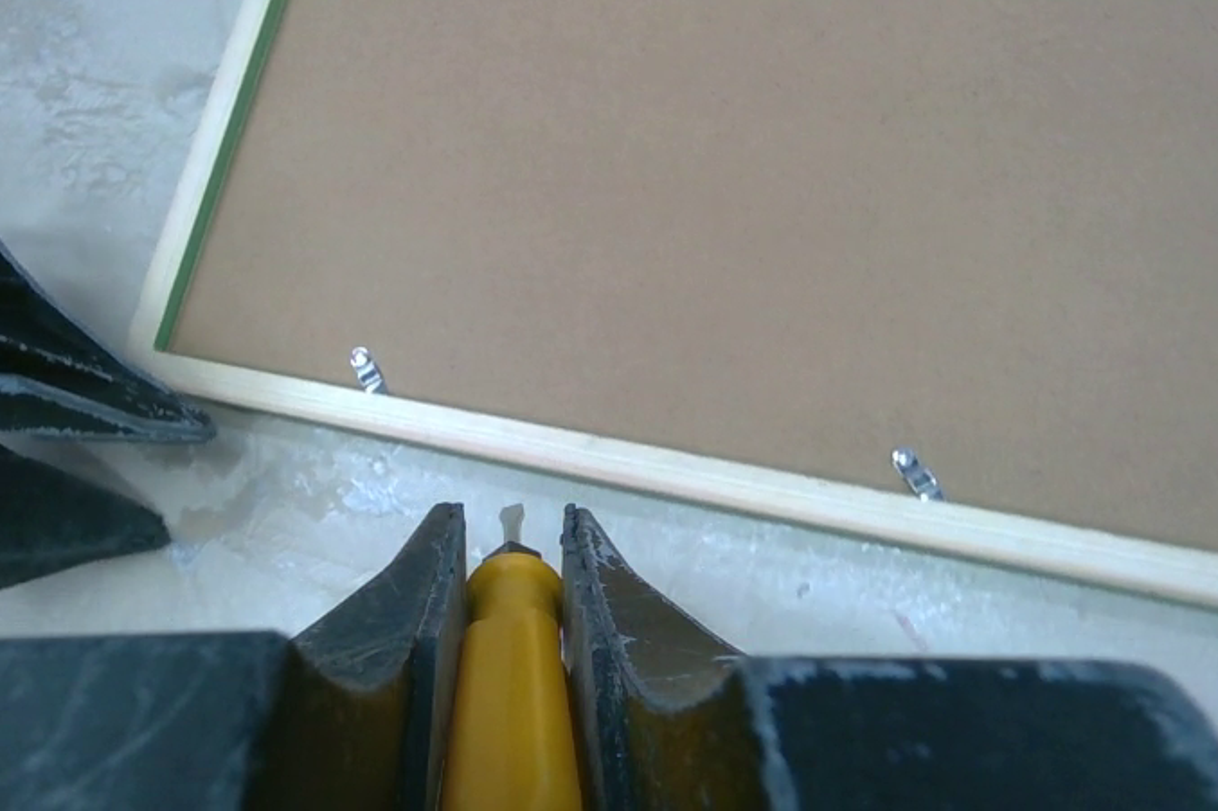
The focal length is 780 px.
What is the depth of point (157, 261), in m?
0.337
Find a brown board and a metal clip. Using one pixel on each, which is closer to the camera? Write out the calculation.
Brown board: at (787, 209), depth ≈ 29.2 cm
Metal clip: at (920, 477), depth ≈ 26.5 cm
Depths: 26.5 < 29.2
Closer to the camera: metal clip
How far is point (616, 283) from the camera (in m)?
0.297
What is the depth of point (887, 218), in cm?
28.7
